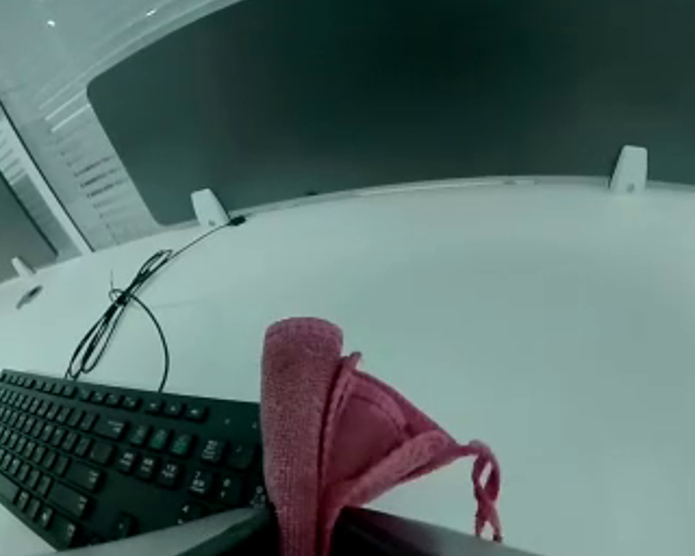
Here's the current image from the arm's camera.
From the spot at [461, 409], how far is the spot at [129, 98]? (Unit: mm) 494 millimeters
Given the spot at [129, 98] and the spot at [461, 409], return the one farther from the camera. the spot at [129, 98]
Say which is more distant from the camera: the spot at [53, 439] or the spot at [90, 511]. the spot at [53, 439]
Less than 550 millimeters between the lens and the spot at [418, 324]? yes
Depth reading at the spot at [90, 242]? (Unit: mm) 547 millimeters
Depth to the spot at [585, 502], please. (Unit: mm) 119 millimeters
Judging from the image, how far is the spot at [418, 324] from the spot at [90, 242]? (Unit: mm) 650 millimeters
